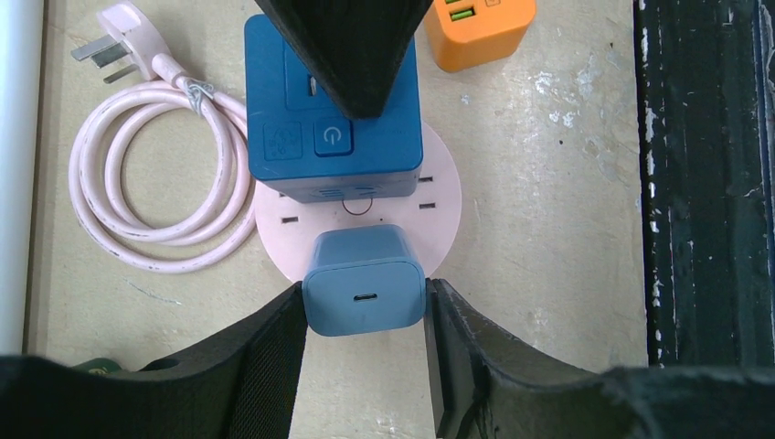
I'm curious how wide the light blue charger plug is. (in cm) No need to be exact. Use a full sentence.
A gripper closing on the light blue charger plug needs an opening of about 4 cm.
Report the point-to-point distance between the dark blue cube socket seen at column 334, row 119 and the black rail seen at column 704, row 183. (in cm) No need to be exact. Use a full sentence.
Measured point to point, the dark blue cube socket and the black rail are 21 cm apart.
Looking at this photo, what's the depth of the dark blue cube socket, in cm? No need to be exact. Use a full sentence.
Looking through the camera, the dark blue cube socket is about 13 cm away.
